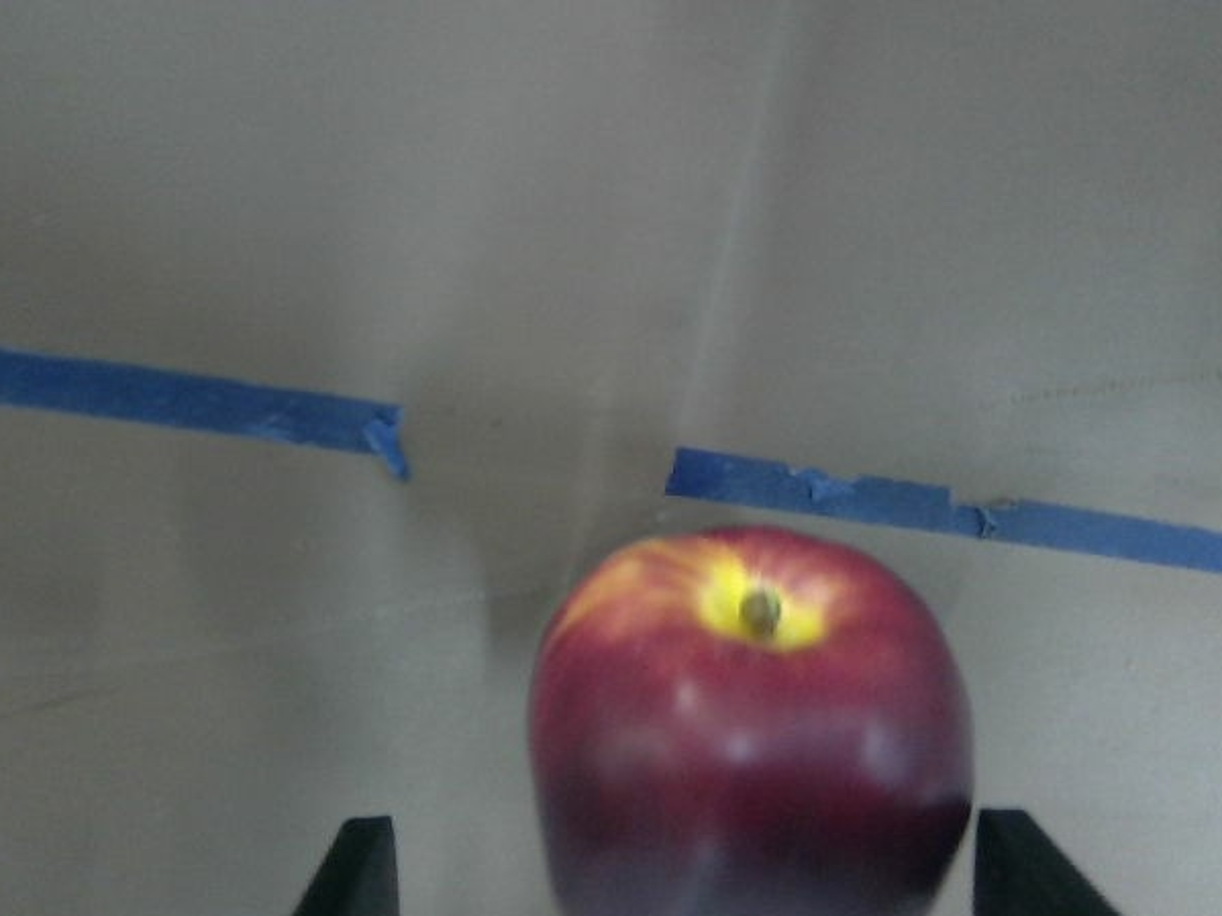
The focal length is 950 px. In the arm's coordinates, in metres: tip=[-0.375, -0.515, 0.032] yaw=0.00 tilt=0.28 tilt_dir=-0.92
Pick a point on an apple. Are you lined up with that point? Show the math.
Apple: pixel (751, 719)
Where the gripper would land: (678, 832)
Offset right in the picture: about 0.005 m
Offset up in the picture: about 0.033 m
Picture right, in the arm's axes = (cos(yaw), sin(yaw)) = (cos(0.00), sin(0.00)) = (1.000, 0.000)
Picture up, in the arm's axes = (-sin(yaw), cos(yaw)) = (0.000, 1.000)
Move = offset right * picture right + offset up * picture up = 0.005 * (1.000, 0.000) + 0.033 * (0.000, 1.000) = (0.005, 0.033) m
New position = tip + move = (-0.375, -0.515) + (0.005, 0.033) = (-0.370, -0.482) m
Distance to move = sqrt(0.005^2 + 0.033^2) = 0.033 m
Lined up (within 0.02 m)? 0.033 >= 0.02, so no
